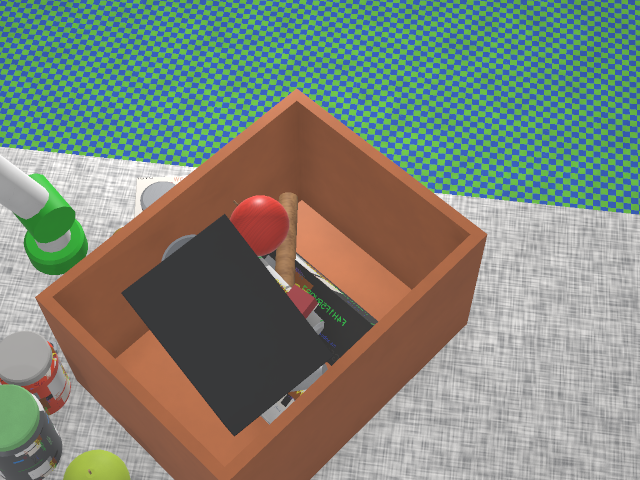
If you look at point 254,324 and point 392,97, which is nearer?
point 254,324

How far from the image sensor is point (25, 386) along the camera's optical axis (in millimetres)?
1247

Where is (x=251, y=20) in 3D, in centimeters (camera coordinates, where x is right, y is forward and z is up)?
(-16.5, 258.6, 52.8)

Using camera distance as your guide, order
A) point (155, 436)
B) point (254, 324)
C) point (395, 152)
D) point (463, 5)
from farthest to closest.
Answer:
point (463, 5), point (395, 152), point (155, 436), point (254, 324)

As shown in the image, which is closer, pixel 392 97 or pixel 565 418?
pixel 565 418

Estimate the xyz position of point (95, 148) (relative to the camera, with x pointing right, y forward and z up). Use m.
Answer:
(-0.500, 2.394, 0.204)

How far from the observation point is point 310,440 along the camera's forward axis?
46.35 inches

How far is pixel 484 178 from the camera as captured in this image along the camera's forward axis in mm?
2338

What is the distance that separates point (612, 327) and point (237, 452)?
502 mm

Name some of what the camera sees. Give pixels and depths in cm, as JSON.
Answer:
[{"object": "jar", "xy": [34, 369], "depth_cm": 124.0}]

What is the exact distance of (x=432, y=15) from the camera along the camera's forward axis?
258.7 cm

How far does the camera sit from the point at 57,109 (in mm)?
2452

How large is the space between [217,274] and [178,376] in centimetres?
30.3

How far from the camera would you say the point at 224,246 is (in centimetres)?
109.0

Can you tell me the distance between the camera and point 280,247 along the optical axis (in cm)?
132.7

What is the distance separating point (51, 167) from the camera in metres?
1.520

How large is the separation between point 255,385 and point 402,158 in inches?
52.95

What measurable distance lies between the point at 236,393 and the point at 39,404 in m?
0.275
